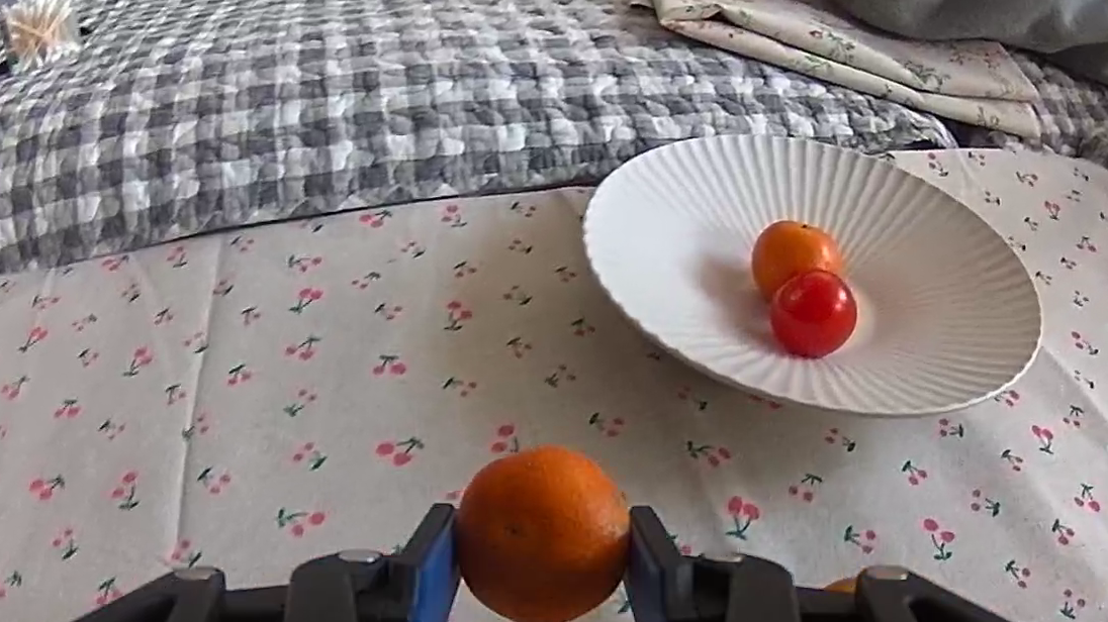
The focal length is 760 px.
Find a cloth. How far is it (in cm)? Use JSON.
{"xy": [150, 395], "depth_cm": 30.0}
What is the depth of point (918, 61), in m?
0.498
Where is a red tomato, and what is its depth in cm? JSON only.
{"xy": [814, 314], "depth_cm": 29.6}
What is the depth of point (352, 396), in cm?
30.3
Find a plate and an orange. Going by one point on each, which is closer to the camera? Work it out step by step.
Plate: pixel (938, 375), depth: about 27.4 cm
Orange: pixel (544, 533), depth: about 13.3 cm
Compare the depths: 13.3 < 27.4
Closer: orange
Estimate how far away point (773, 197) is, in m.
0.382
